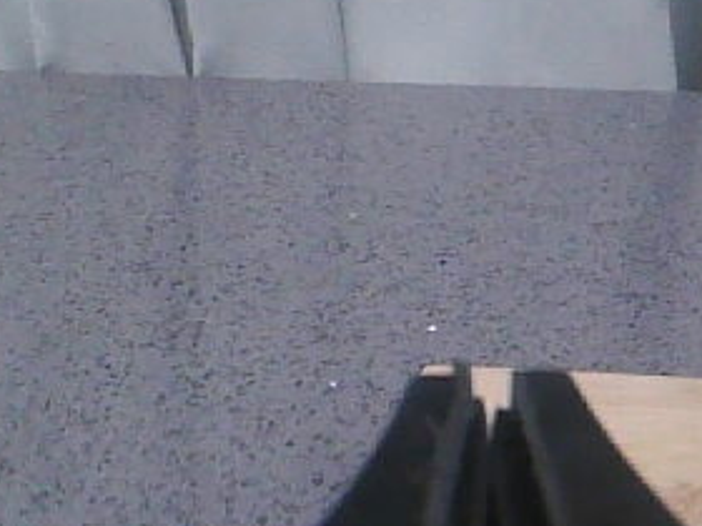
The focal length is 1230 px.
Of the spot at (x=264, y=331) and the spot at (x=124, y=457), which sits deeper in the scene?
(1) the spot at (x=264, y=331) (2) the spot at (x=124, y=457)
1
Is the separation between the spot at (x=186, y=174) and the camera under 30 centimetres?
(1) No (2) Yes
1
I'm checking: the spot at (x=244, y=221) further than 100 centimetres from the camera?
(1) No (2) Yes
1
What depth does the camera see the spot at (x=477, y=477) at?
(1) 11.2 centimetres (2) 7.0 centimetres
1
Report the point-to-point distance between the spot at (x=186, y=174) and the spot at (x=264, y=331).
(1) 6.1 centimetres (2) 24.8 centimetres (3) 9.8 centimetres (4) 15.6 centimetres
4
